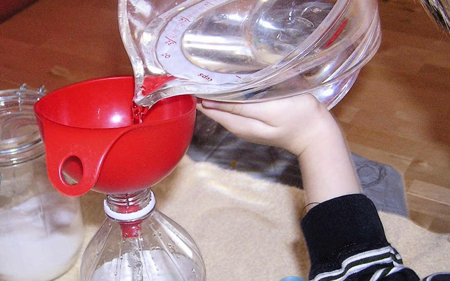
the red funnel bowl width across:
10.0 cm.
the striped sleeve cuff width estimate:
6.2 cm.
